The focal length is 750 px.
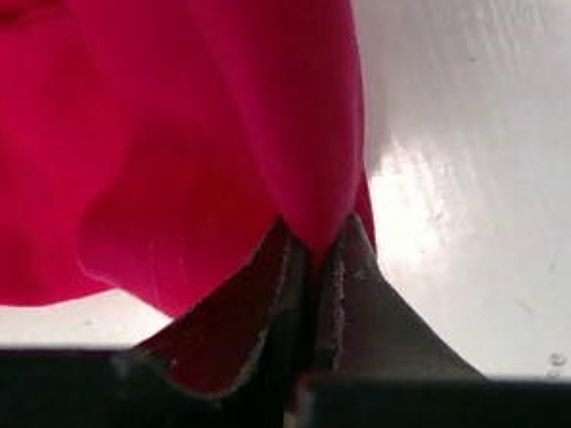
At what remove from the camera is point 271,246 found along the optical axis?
0.122 metres

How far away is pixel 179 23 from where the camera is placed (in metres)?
0.169

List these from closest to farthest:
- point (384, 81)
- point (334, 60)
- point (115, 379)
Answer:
point (115, 379) → point (334, 60) → point (384, 81)

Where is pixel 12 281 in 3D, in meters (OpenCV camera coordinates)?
(-0.074, 0.018, 0.215)

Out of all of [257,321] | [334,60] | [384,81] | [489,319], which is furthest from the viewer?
[489,319]

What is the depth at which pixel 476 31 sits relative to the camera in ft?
0.583

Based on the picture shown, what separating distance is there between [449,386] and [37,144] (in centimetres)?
18.1

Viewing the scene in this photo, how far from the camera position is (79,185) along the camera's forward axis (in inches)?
7.95

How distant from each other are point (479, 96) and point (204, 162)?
0.070 metres

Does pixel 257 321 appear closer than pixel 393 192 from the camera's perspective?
Yes

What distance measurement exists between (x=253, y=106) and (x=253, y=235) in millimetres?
31

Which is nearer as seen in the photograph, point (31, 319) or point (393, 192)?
point (393, 192)

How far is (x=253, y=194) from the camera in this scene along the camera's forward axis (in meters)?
0.172

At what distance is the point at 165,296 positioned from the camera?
0.188m

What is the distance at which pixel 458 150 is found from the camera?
192 millimetres

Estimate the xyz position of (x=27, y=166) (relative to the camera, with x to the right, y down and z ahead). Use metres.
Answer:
(-0.067, -0.013, 0.202)

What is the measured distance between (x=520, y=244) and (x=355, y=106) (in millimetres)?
71

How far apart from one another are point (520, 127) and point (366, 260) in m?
0.090

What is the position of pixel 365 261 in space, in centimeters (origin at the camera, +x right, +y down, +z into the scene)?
(1.2, 0.7, 11.4)

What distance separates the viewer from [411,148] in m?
0.194

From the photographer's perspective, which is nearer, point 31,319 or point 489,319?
point 489,319

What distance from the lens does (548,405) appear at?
0.033 meters

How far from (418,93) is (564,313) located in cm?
7.7
